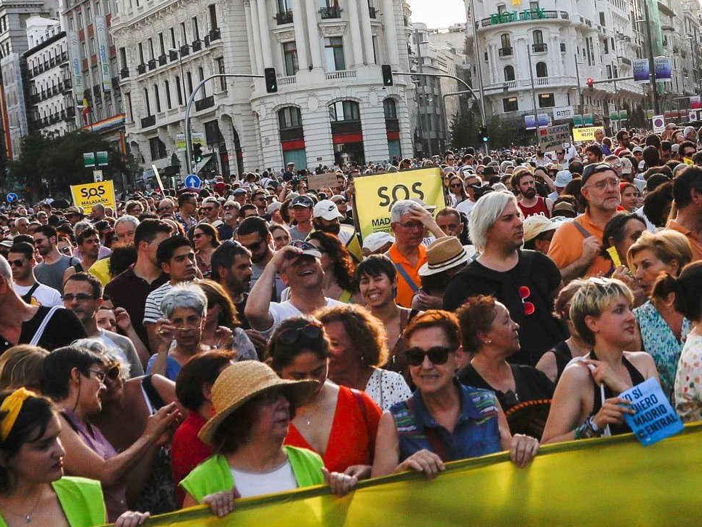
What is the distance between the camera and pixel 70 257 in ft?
43.9

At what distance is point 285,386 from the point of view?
450 cm

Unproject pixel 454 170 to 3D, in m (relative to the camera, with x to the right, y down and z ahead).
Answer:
(2.76, -2.45, 35.40)

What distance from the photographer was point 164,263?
8.74 metres

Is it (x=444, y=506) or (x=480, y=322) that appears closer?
(x=444, y=506)

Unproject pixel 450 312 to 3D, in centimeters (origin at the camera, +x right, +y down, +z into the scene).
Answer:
(42, 21, 561)

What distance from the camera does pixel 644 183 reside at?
13.2 meters

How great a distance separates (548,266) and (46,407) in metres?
3.66

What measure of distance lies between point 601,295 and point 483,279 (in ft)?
7.26

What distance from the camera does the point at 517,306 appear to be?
7208mm

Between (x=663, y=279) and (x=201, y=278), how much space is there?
3592mm

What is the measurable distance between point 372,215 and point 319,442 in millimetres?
11733

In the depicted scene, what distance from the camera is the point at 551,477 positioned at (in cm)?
435

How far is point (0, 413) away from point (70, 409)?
3.00 feet

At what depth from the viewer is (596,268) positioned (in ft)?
27.6

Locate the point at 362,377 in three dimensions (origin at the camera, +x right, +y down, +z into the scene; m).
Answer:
(0.06, 0.49, 5.82)

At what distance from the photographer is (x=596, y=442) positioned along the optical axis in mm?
4421

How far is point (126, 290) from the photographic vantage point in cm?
947

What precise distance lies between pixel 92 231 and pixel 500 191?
8233mm
